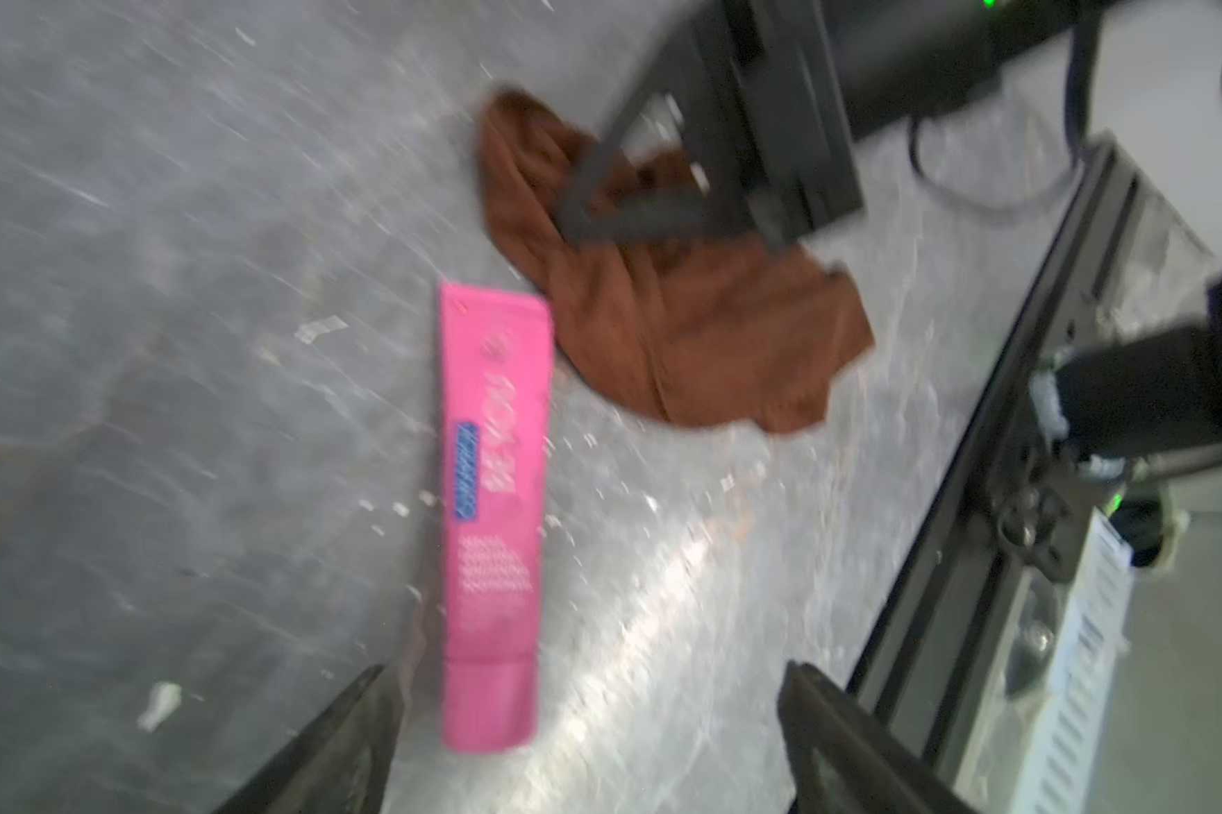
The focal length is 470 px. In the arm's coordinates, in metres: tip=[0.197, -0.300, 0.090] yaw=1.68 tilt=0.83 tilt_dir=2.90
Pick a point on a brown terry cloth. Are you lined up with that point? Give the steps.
Brown terry cloth: at (704, 331)
Where the gripper would land if lowered vertically: (519, 644)
Error right in the picture ~ 0.078 m
Error up in the picture ~ 0.117 m
Picture right, in the arm's axes = (cos(yaw), sin(yaw)) = (cos(1.68), sin(1.68)) = (-0.109, 0.994)
Picture up, in the arm's axes = (-sin(yaw), cos(yaw)) = (-0.994, -0.109)
Move = error right * picture right + error up * picture up = 0.078 * (-0.109, 0.994) + 0.117 * (-0.994, -0.109) = (-0.125, 0.065) m
Target = tip + move = (0.197, -0.300) + (-0.125, 0.065) = (0.072, -0.235) m
Distance to move = sqrt((-0.125)**2 + 0.065**2) = 0.141 m
Lined up (within 0.02 m)? 0.141 >= 0.02, so no
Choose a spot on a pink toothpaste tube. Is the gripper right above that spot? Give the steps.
Pink toothpaste tube: at (496, 325)
Where the gripper would land if lowered vertically: (519, 644)
Error right in the picture ~ -0.014 m
Error up in the picture ~ 0.105 m
Picture right, in the arm's axes = (cos(yaw), sin(yaw)) = (cos(1.68), sin(1.68)) = (-0.109, 0.994)
Picture up, in the arm's axes = (-sin(yaw), cos(yaw)) = (-0.994, -0.109)
Move = error right * picture right + error up * picture up = -0.014 * (-0.109, 0.994) + 0.105 * (-0.994, -0.109) = (-0.103, -0.025) m
Target = tip + move = (0.197, -0.300) + (-0.103, -0.025) = (0.094, -0.325) m
Distance to move = sqrt((-0.103)**2 + (-0.025)**2) = 0.106 m
Lined up (within 0.02 m)? 0.106 >= 0.02, so no
